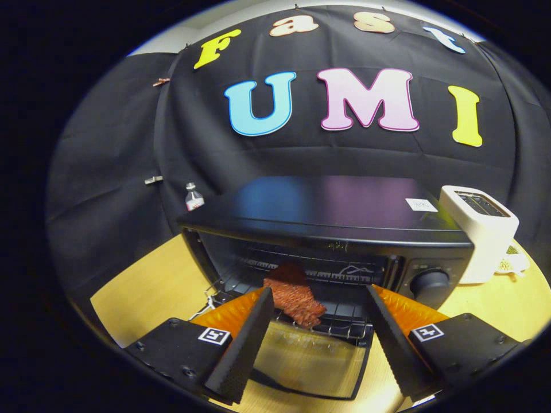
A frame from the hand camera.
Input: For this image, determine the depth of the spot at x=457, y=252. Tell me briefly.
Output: It's about 8.5 centimetres away.
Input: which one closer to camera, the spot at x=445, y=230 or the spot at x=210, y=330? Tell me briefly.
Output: I'd say the spot at x=210, y=330.
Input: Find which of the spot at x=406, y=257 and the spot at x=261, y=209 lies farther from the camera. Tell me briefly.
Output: My answer is the spot at x=261, y=209.
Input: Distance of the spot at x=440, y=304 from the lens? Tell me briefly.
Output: Maybe 9.9 centimetres.
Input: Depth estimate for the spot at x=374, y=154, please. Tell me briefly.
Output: The depth is 55.4 centimetres.
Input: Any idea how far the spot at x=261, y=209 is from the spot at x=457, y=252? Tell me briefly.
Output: Looks like 19.6 centimetres.
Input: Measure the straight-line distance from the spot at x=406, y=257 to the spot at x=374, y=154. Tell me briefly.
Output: It comes to 56.6 centimetres.
